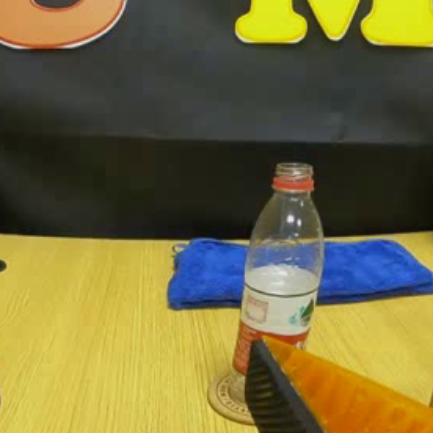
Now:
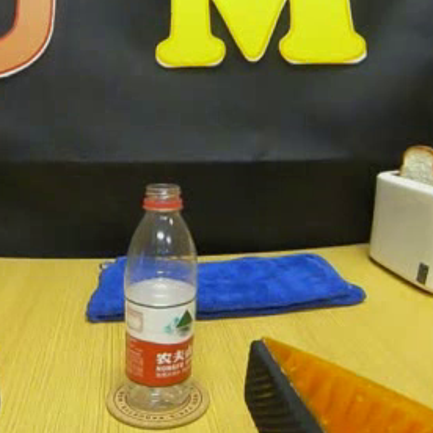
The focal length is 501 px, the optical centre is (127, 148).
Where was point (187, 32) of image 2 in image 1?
[268, 7]
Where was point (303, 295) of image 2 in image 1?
[388, 282]
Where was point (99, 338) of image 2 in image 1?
[186, 326]
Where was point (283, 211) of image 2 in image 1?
[358, 195]
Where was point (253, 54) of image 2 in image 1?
[335, 32]
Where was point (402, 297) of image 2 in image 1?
out of view
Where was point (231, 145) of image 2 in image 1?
[311, 126]
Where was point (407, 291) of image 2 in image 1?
out of view
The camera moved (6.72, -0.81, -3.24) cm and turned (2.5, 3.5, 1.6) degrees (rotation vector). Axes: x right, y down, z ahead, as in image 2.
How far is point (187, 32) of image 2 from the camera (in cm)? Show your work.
In image 1: (268, 7)
Lens distortion: too large to triangulate
Depth by eye ≈ 73.6 cm
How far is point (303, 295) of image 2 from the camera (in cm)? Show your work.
In image 1: (388, 282)
Lens distortion: too large to triangulate
Depth by eye ≈ 55.4 cm
